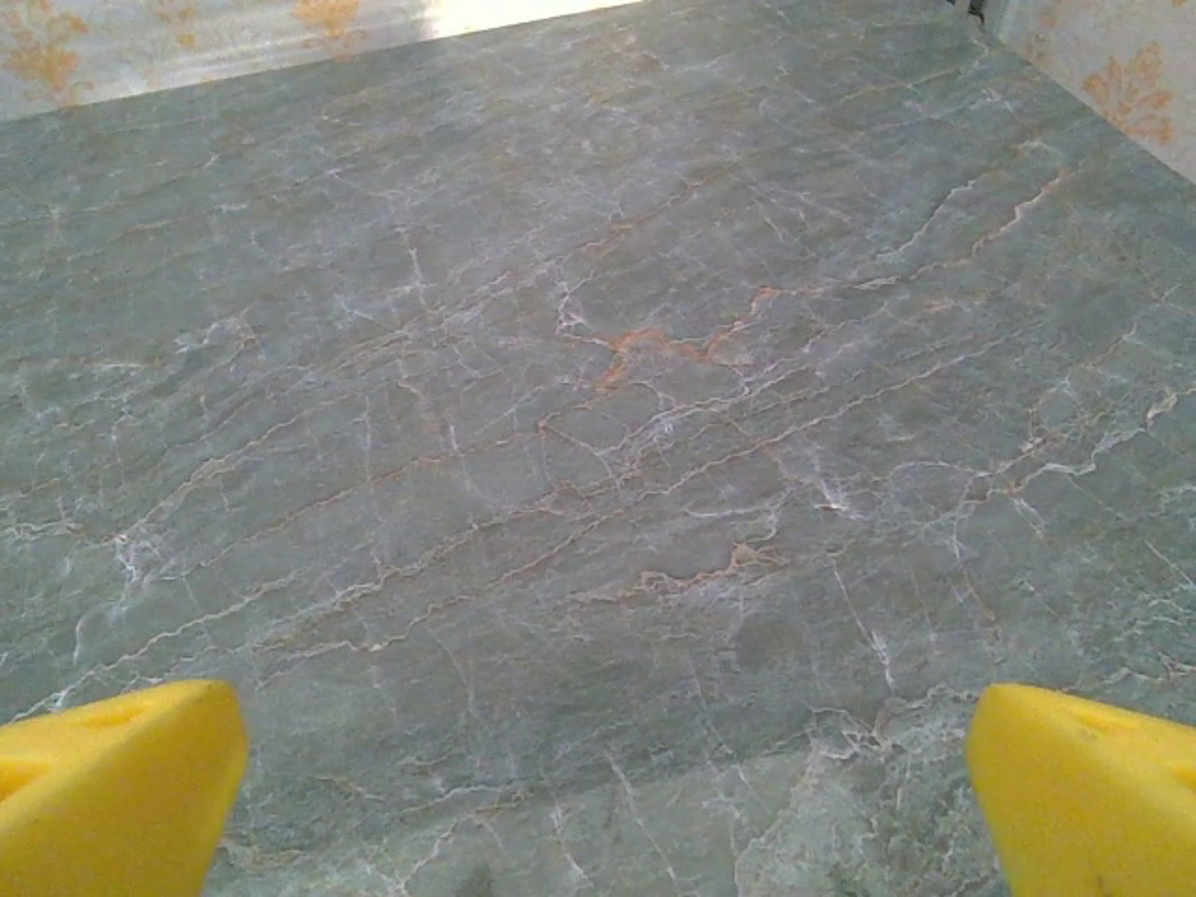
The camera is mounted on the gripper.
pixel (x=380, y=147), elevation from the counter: 0 inches.
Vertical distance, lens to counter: 6 inches.
